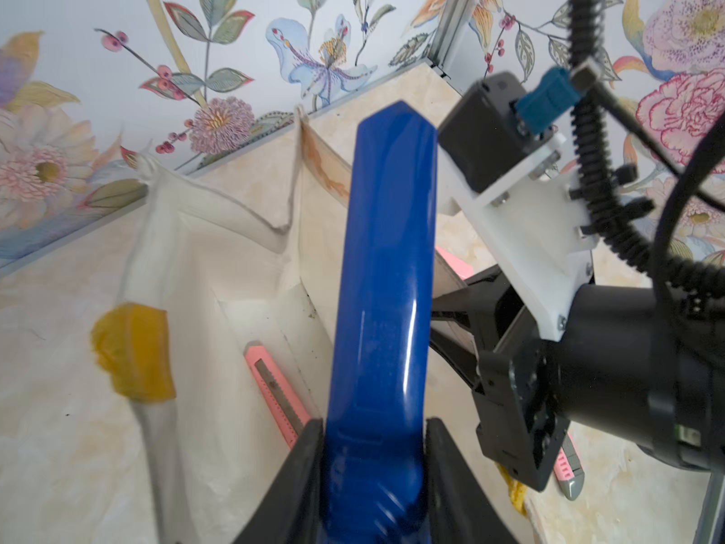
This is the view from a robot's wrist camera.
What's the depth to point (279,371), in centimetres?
33.0 cm
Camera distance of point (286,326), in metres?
0.354 m
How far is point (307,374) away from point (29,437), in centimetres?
23.9 cm
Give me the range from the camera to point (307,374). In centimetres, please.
33.9 cm
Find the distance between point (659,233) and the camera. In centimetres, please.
9.0 cm
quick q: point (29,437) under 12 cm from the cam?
No
